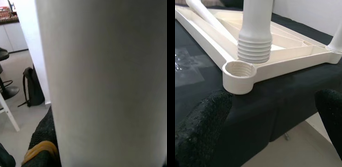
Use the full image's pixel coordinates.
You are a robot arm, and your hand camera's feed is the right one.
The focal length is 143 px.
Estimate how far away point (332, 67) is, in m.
0.420
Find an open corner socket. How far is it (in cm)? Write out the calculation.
Pixel: (239, 71)
Edges: (223, 77), (254, 77)
Size in the image = 254 − 223 = 31 px
Actual size ≈ 5.0 cm
Distance from the camera = focal length × actual size / size in the image = 143 × 5.0 / 31 = 23.1 cm
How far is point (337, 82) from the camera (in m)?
0.384
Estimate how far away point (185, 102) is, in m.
0.207
